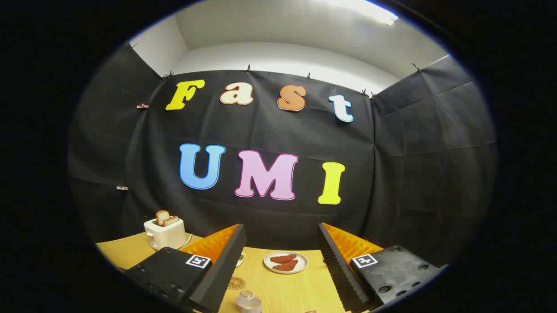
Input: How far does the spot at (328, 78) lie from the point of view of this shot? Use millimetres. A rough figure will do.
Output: The distance between the lens and the spot at (328, 78) is 1084mm.
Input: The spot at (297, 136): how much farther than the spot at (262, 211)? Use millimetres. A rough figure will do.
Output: The front-to-back separation from the spot at (262, 211) back to the spot at (297, 136) is 118mm.
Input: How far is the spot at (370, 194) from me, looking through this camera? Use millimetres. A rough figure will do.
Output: In camera coordinates, the spot at (370, 194) has a depth of 837mm.
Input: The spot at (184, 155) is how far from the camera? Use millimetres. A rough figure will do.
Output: Measured from the camera, the spot at (184, 155) is 814mm away.
